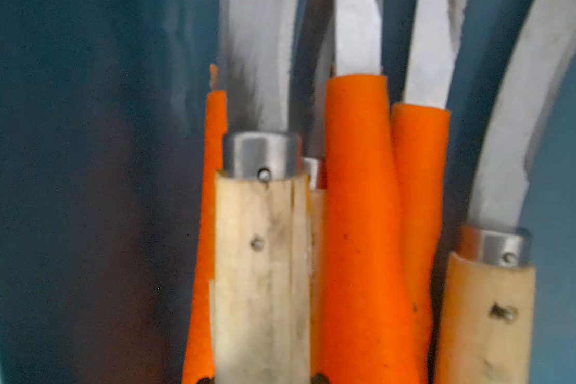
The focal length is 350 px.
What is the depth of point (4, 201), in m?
0.068
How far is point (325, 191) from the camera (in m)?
0.098
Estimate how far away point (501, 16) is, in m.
0.097
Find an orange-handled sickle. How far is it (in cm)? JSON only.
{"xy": [365, 338], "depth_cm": 8.9}
